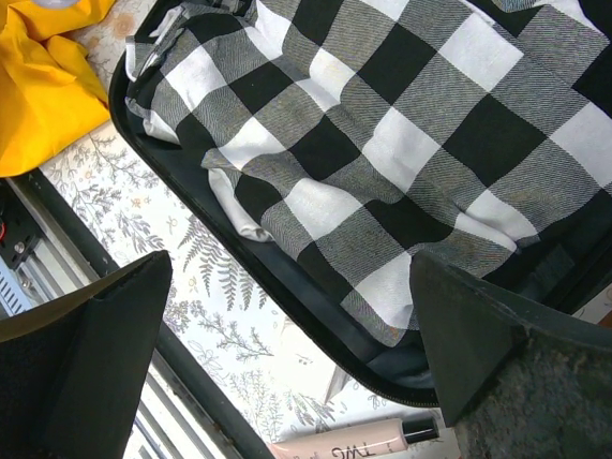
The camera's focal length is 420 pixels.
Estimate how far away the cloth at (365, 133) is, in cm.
25.6
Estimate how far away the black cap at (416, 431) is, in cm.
35.2
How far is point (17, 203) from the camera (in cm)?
58.8
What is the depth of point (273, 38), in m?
0.337
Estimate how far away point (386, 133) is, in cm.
26.3
